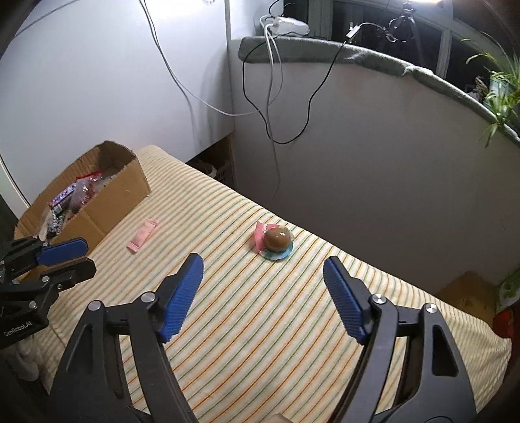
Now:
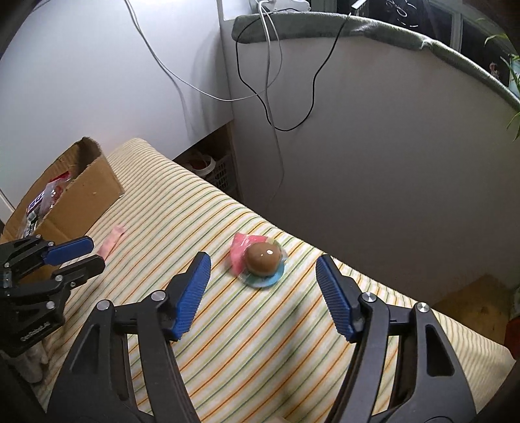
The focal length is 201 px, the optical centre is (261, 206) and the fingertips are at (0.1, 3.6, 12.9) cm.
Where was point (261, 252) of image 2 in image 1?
[276, 234]
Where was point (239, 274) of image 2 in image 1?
[260, 250]
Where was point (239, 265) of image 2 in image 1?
[260, 244]
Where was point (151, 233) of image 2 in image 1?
[184, 225]
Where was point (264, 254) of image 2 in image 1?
[279, 235]
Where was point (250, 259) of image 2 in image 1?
[269, 238]
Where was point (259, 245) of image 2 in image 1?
[274, 230]
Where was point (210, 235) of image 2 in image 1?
[235, 225]
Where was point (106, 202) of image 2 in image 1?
[136, 199]
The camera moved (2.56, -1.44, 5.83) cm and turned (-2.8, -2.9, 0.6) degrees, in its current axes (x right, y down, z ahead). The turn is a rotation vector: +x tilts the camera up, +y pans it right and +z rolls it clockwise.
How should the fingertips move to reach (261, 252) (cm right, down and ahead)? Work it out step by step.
In image 1: (276, 234)
Lens distortion: small
With the camera's turn undone = (276, 234) rotated by (2.8, 2.9, -0.6) degrees = (286, 224)
Shift in y = 224 - 252 = -28 px
Pixels from centre = 224 - 206 = 18 px
Depth = (focal length * move down - pixels from centre * move ahead) / shift = (201 * (-1.44) - 18 * 5.83) / (-28) = (-289.44 - 104.94) / (-28) = -394.38 / (-28) = 14.1 cm
Right of the camera = (x - centre x) * depth / focal length = (261 - 261) * 14.1 / 201 = 0.0 cm
Down from the camera = (y - centre y) * depth / focal length = (252 - 206) * 14.1 / 201 = 3.2 cm
Offset = (right, down, depth) - fingertips = (0.0, 3.2, 14.1) - (0.1, 3.6, 12.9) = (-0.1, -0.4, 1.2) cm
Between the fingers? maybe
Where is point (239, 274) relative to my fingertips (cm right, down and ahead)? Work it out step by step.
In image 1: (260, 250)
Lens distortion: small
With the camera's turn undone = (260, 250) rotated by (2.8, 2.9, -0.6) degrees = (271, 240)
Shift in y = 240 - 274 = -34 px
Pixels from centre = 240 - 206 = 34 px
Depth = (focal length * move down - pixels from centre * move ahead) / shift = (201 * (-1.44) - 34 * 5.83) / (-34) = (-289.44 - 198.22) / (-34) = -487.66 / (-34) = 14.3 cm
Right of the camera ~ -1.7 cm
Down from the camera ~ 5.1 cm
Offset = (right, down, depth) - fingertips = (-1.7, 5.1, 14.3) - (0.1, 3.6, 12.9) = (-1.8, 1.5, 1.4) cm
Between the fingers? maybe
